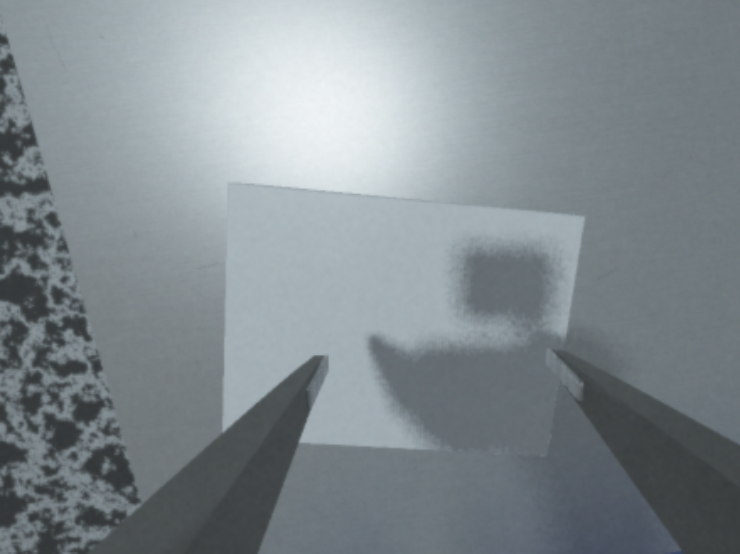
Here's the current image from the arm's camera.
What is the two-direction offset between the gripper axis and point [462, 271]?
Needs 2.0 cm to the right and 2.5 cm up to point at point [462, 271].
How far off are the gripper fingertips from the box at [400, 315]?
The box at [400, 315] is 6.3 cm away.
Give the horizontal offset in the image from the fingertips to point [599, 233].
That's 12.2 cm to the right.
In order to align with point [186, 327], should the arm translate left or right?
Left.
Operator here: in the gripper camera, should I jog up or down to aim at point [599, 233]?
Up, in its own frame.
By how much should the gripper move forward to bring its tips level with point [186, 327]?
It's 10.0 cm.
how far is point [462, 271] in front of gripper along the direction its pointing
Close to 6.0 cm.
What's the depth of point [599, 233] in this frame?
Close to 24.6 cm.
